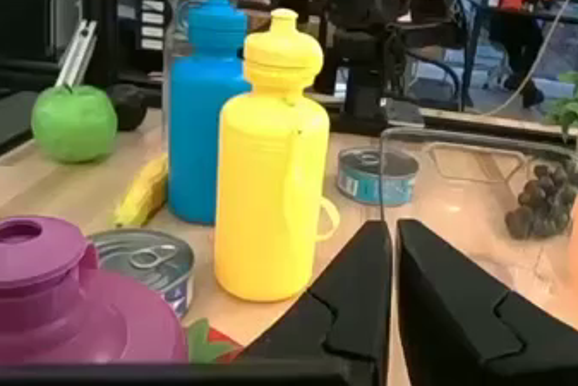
For the fingers to line up with the purple bottle at x=35, y=307, the hand should shift 65 mm left.
The lateral correction needed for the tin can at x=144, y=254 is to the left.
Measured along the approach axis, the fingertips are short of the tin can at x=144, y=254 by 230 mm.
Relative to the camera, the purple bottle at x=35, y=307 sits at a depth of 96 mm.
